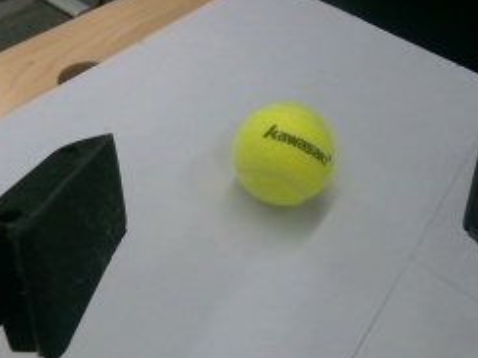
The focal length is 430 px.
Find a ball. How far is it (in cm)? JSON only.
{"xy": [285, 155], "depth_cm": 25.0}
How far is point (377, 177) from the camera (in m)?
0.33
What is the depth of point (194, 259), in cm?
26.4
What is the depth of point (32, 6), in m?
1.59
